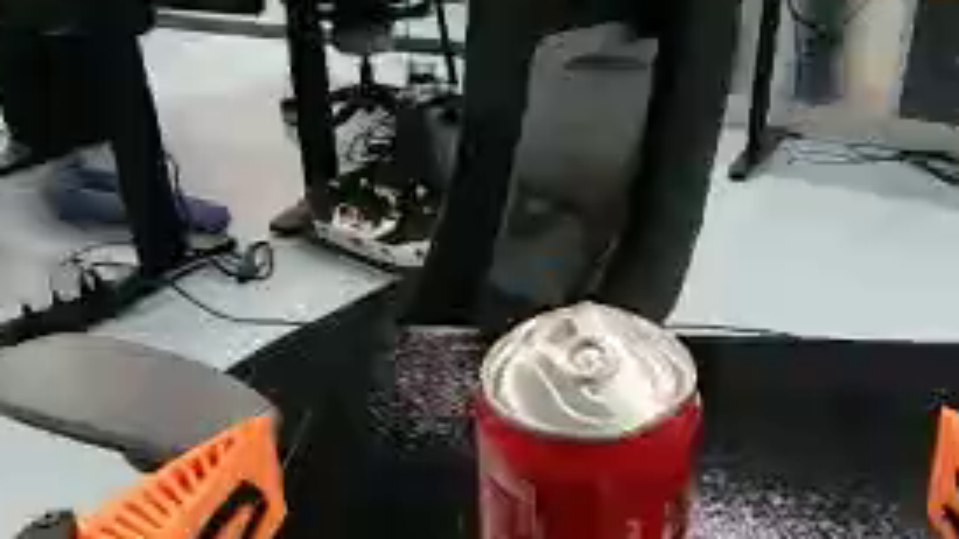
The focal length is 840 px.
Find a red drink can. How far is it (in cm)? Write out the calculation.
Position in the image: (589, 526)
Edges: (477, 521), (687, 521)
Apparent size = 687 - 477 = 210 px
Actual size ≈ 5.1 cm
Distance = focal length × actual size / apparent size = 840 × 5.1 / 210 = 20.4 cm
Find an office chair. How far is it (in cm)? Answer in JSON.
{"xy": [582, 138], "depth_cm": 52.3}
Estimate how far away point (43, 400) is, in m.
0.620
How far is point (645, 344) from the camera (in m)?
0.207
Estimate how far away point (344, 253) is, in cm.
224.2
